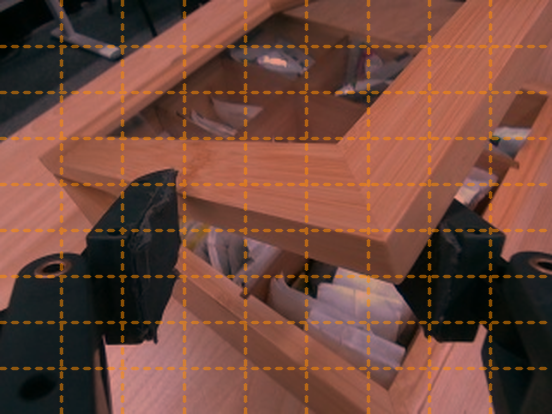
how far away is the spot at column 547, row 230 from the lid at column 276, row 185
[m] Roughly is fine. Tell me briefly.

Best guess: 0.25 m.

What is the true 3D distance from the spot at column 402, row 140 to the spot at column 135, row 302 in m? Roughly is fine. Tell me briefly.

Estimated: 0.07 m.

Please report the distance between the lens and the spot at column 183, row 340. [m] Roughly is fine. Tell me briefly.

Depth: 0.23 m.

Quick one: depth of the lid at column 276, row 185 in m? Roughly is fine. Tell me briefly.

Estimated at 0.10 m.

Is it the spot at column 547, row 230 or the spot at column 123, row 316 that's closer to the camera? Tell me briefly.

the spot at column 123, row 316

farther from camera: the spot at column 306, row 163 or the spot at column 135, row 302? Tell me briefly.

the spot at column 306, row 163

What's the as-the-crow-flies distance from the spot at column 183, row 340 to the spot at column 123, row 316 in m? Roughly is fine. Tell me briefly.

Somewhere around 0.17 m.

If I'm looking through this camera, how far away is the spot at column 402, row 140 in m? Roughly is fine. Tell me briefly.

0.09 m, roughly.

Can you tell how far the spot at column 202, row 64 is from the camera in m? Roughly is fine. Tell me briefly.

The camera is 0.28 m from the spot at column 202, row 64.

